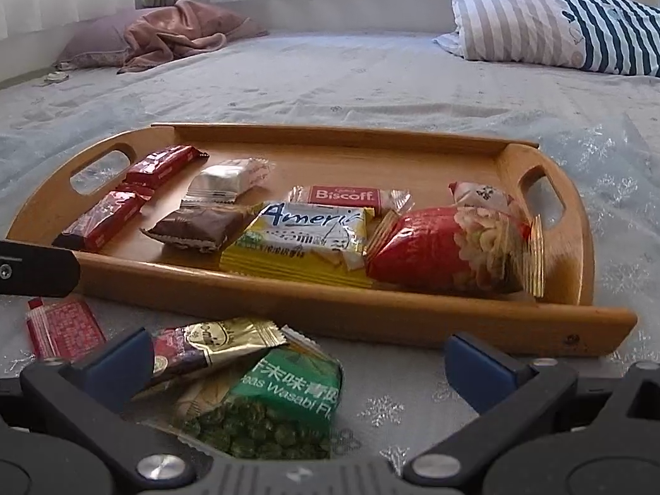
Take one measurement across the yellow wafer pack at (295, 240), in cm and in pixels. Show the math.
Physical size ≈ 6.4 cm
Opposite edges: (240, 236), (364, 247)
Size in the image = √((364 - 240)² + (247 - 236)²) = 124 px
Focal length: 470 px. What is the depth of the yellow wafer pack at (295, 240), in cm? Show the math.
Depth = focal length × physical size / size in the image = 470 × 6.4 / 124 = 24.3 cm
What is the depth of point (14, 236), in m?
0.270
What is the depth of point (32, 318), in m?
0.216
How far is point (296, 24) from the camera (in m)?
1.687
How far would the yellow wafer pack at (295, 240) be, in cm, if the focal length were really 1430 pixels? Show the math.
Depth = focal length × physical size / size in the image = 1430 × 6.4 / 124 = 73.8 cm
